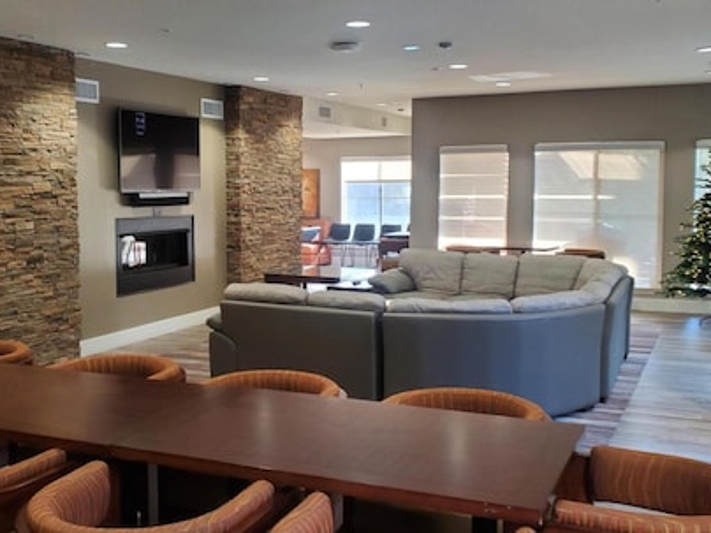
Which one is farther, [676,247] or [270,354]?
[676,247]

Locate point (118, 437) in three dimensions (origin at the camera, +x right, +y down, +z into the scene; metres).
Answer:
(-0.62, 0.45, 2.19)

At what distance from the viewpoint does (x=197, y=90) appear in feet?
30.2

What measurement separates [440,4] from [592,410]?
2.87 m

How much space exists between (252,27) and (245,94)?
3.63m

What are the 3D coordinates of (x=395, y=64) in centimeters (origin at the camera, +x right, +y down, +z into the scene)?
(37, -192, 808)

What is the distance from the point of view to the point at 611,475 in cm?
225

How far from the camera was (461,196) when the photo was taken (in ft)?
37.4

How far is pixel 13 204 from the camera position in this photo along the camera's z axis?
6549 mm

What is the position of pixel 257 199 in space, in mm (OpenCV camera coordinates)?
(-1158, -792, 10001)

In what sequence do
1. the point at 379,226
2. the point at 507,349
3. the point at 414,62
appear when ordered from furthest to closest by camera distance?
the point at 379,226 → the point at 414,62 → the point at 507,349

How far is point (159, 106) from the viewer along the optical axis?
8613mm

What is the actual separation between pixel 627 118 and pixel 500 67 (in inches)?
110

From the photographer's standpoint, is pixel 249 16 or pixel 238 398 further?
pixel 249 16

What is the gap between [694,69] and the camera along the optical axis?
8816 millimetres

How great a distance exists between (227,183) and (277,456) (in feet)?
25.8

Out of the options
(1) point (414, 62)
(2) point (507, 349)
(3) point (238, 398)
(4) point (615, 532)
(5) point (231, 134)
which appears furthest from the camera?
(5) point (231, 134)

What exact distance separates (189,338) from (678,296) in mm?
5845

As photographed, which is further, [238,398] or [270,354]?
[270,354]

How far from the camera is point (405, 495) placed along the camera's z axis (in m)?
1.86

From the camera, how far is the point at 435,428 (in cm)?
235

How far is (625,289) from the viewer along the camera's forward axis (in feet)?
21.9

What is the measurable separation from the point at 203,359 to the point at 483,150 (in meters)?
5.38
